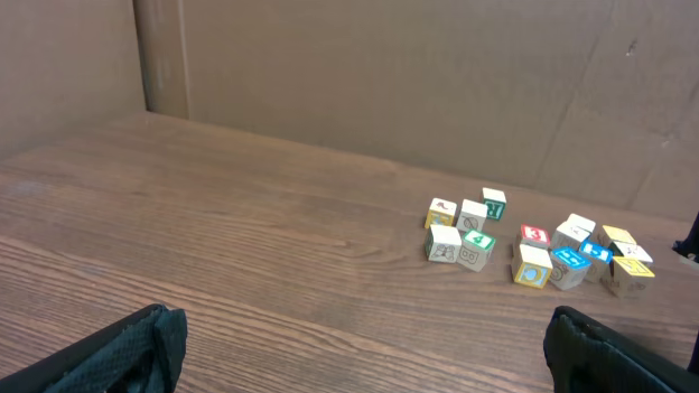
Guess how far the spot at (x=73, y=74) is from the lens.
about 58.9 centimetres
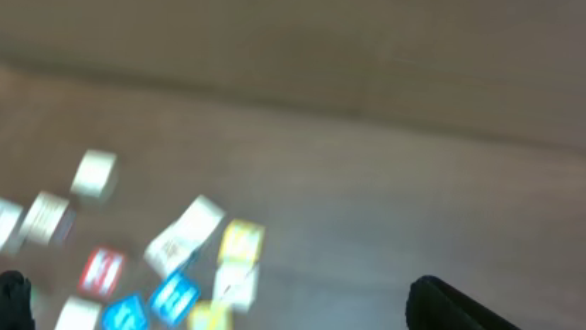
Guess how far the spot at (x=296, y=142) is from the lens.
about 46.2 centimetres
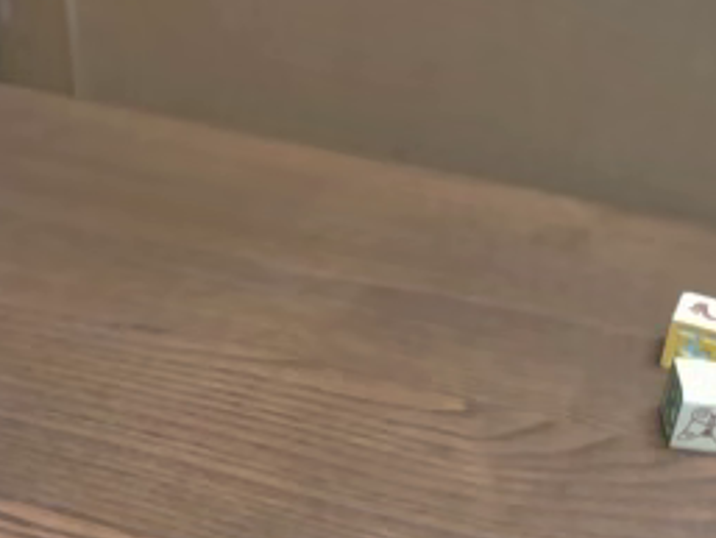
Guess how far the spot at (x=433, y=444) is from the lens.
about 38.1 centimetres
